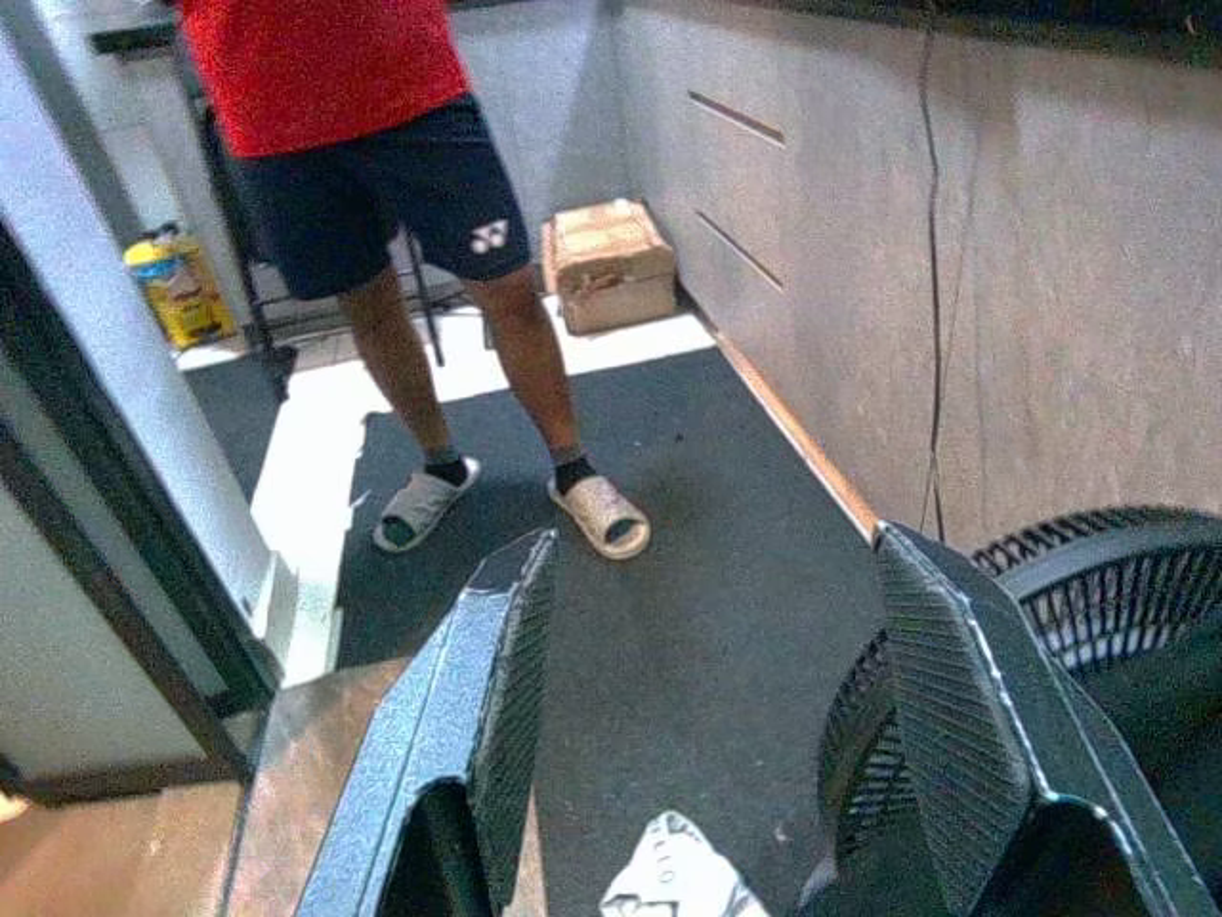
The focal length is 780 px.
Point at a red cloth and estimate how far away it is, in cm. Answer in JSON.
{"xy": [354, 75], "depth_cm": 94.1}
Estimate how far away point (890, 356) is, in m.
1.03
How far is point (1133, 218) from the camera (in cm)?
59.0
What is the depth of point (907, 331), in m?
0.97
